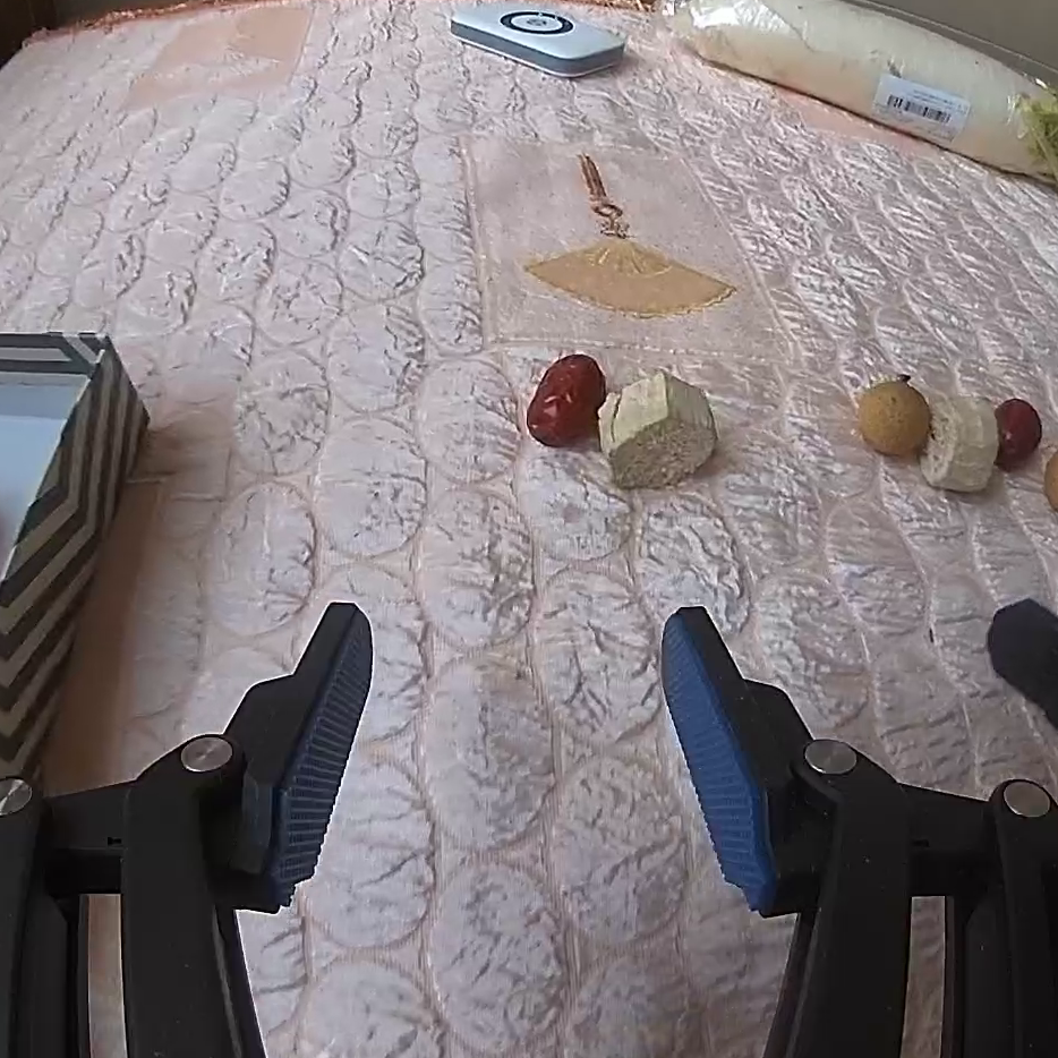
The red date @ (563, 410) sits 7 in from the camera.
